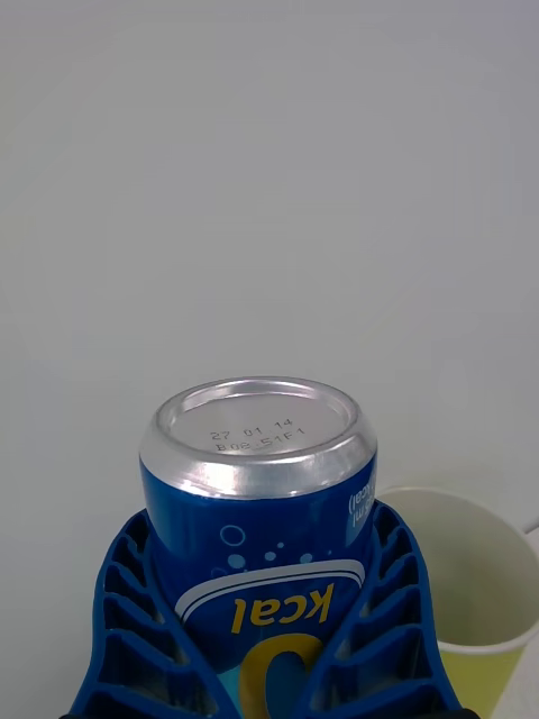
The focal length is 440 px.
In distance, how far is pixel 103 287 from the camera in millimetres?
331

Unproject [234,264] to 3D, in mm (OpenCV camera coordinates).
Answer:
(-29, -82, 374)

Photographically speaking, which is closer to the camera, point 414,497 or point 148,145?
point 148,145

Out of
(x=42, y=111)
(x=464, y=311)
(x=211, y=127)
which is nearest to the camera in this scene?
(x=42, y=111)

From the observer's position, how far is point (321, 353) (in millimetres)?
435

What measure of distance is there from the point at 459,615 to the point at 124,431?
48.3 centimetres

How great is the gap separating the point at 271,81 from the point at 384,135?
0.397 ft

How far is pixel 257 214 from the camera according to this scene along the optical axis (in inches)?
14.86

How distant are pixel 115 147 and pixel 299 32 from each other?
0.600ft

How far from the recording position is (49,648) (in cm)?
40.2

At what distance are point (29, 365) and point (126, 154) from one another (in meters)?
0.170

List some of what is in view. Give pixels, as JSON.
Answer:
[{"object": "can", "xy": [258, 506]}]

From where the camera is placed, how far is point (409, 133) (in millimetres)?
424

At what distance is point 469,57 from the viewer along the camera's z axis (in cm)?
43.4

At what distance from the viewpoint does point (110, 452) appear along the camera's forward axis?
0.358 m

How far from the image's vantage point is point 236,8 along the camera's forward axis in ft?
1.097

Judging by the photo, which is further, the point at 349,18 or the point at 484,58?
the point at 484,58

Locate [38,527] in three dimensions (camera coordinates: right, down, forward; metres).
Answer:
(-0.184, 0.133, 0.352)
